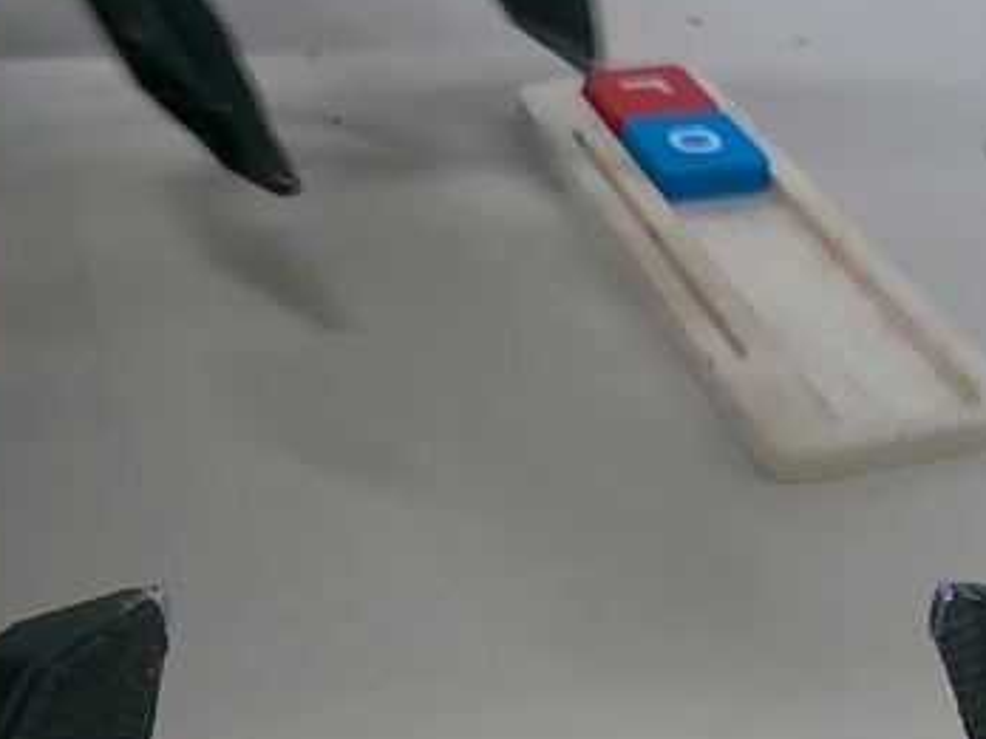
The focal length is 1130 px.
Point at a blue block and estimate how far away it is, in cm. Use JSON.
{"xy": [695, 157], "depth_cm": 28.3}
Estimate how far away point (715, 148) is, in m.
0.285
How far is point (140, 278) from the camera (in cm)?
25.3
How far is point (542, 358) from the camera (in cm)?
23.1
